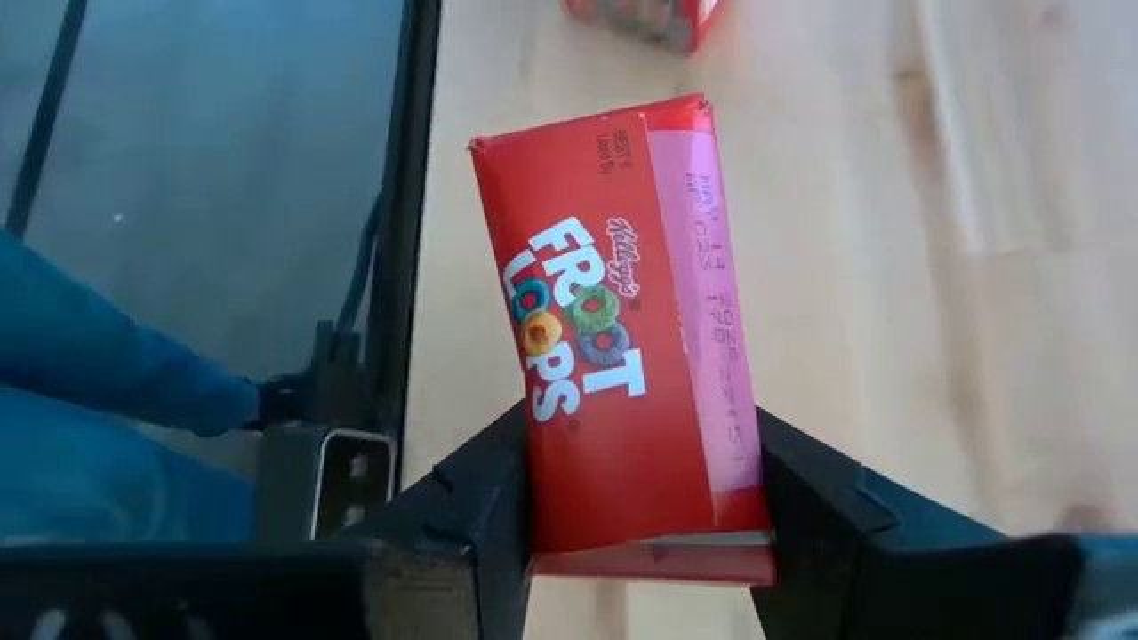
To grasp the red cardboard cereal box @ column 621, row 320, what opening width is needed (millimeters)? 32 mm
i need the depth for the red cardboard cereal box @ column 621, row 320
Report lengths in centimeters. 8.2 cm
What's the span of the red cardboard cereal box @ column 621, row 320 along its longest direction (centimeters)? 7.0 cm
